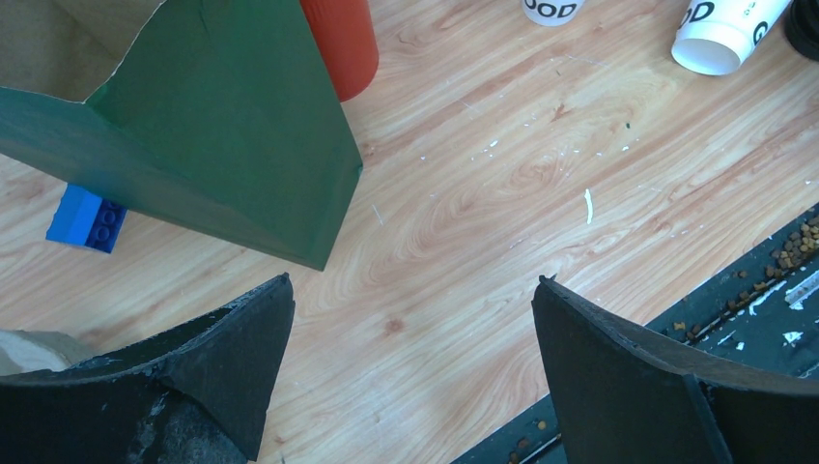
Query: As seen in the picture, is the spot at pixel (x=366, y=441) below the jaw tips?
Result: Yes.
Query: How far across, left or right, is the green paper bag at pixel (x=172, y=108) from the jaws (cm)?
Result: 8.9 cm to the left.
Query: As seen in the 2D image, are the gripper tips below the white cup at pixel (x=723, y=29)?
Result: Yes.
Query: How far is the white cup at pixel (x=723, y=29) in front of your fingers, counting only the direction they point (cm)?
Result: 28.5 cm.
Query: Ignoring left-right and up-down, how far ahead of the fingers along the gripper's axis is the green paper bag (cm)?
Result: 5.2 cm.
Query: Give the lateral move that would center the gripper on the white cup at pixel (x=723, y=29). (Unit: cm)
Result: 26.7 cm to the right.
